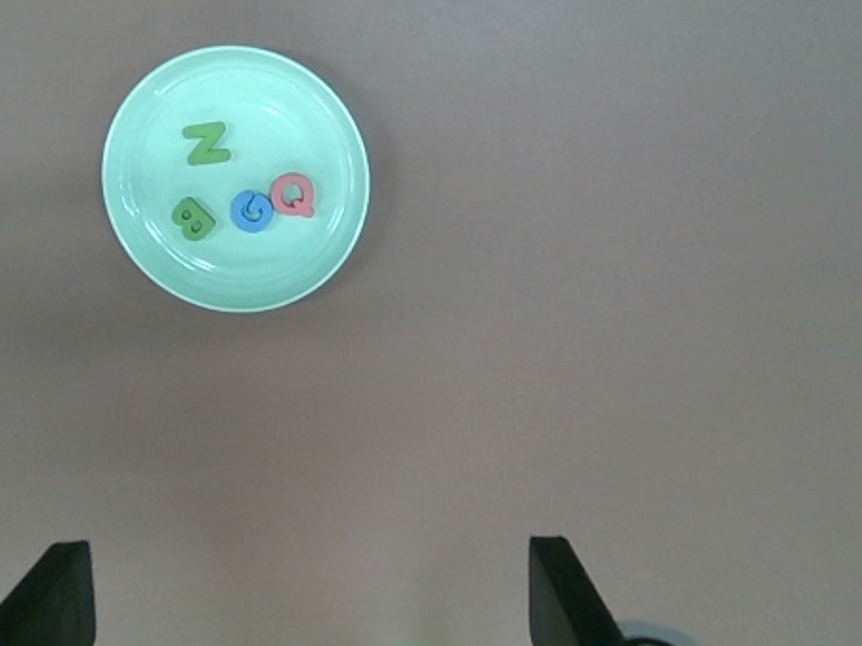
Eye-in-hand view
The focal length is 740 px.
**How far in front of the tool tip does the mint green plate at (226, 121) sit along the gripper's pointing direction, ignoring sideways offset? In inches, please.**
roughly 16.2in

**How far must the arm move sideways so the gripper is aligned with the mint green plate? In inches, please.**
3.4in to the left

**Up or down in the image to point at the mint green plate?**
up

